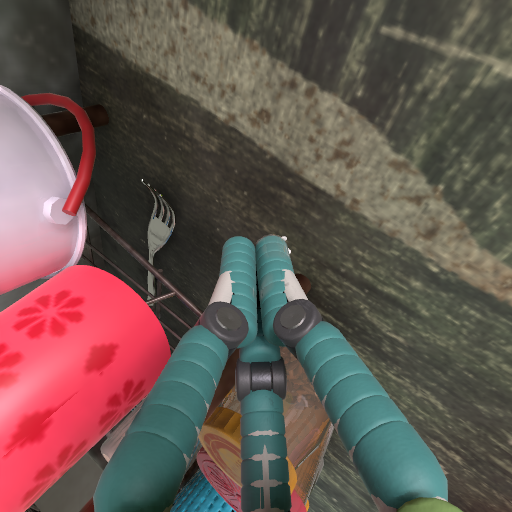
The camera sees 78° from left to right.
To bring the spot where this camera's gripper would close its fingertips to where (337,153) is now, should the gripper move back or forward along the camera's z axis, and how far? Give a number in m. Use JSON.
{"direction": "forward", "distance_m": 0.030}

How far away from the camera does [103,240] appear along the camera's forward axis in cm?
36.6

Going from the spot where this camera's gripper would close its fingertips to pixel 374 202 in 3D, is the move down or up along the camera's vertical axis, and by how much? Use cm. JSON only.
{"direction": "up", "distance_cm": 3.3}

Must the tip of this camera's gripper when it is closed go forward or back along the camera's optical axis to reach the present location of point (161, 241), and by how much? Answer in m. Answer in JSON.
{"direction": "forward", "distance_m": 0.150}

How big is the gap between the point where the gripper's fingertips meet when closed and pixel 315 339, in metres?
0.053

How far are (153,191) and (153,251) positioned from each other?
6.8cm

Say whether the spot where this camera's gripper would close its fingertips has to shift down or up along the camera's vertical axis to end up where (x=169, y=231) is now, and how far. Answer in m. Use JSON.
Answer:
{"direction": "up", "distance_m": 0.027}

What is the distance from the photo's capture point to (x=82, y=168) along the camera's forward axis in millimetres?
118

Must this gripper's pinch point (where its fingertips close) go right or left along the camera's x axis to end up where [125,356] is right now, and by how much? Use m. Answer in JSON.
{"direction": "left", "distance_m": 0.046}

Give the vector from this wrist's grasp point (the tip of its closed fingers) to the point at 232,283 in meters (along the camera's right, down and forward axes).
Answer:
(-0.008, 0.004, -0.024)

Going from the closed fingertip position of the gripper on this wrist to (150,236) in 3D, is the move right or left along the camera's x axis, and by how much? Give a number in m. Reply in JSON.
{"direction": "left", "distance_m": 0.095}

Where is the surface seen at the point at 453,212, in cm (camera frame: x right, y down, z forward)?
(8.9, -2.0, 14.3)

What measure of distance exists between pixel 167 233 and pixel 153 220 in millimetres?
18

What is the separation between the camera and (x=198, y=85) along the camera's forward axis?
0.613 ft

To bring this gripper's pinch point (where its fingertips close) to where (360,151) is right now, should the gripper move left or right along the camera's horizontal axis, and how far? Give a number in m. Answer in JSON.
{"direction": "right", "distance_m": 0.051}

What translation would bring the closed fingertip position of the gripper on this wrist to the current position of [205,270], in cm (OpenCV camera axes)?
(-4.4, 0.7, 14.9)

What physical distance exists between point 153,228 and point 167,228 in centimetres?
1.6

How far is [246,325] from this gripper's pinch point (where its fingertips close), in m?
0.042

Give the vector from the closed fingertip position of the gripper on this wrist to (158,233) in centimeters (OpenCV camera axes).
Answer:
(-8.6, -2.6, 15.0)

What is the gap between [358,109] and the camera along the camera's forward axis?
145 millimetres
